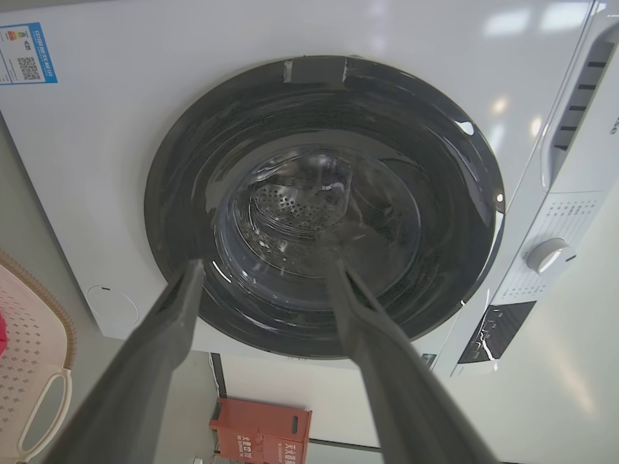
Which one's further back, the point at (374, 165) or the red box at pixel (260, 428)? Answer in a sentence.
Seen from the camera, of the point at (374, 165) and the red box at pixel (260, 428) the further one is the red box at pixel (260, 428).
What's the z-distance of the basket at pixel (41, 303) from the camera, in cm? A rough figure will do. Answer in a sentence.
The depth of the basket at pixel (41, 303) is 36cm.
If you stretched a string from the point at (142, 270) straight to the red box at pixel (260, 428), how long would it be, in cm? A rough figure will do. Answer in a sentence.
Between the point at (142, 270) and the red box at pixel (260, 428), the distance is 159cm.
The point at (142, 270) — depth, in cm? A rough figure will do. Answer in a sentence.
In camera coordinates, the point at (142, 270) has a depth of 53cm.
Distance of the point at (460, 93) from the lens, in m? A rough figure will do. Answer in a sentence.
In this image, the depth of the point at (460, 93) is roughly 0.37m.
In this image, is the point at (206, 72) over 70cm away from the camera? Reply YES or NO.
NO
